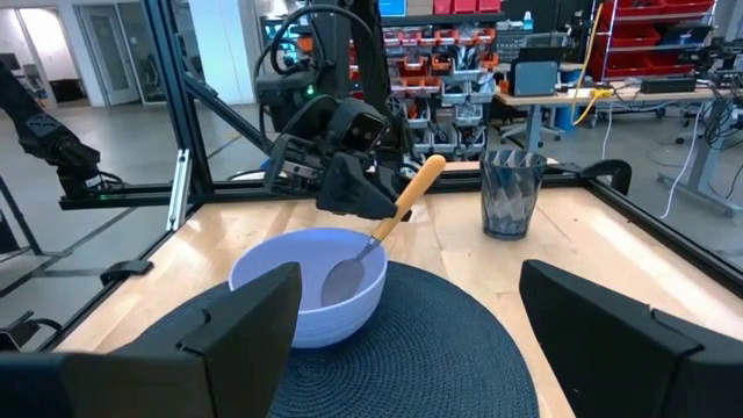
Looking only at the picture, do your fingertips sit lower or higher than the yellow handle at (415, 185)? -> Lower
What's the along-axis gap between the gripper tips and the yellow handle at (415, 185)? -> 22.3 cm
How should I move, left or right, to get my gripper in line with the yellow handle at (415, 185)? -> Right
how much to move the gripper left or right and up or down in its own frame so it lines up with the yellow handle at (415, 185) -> Right 2.6 cm, then down 3.9 cm
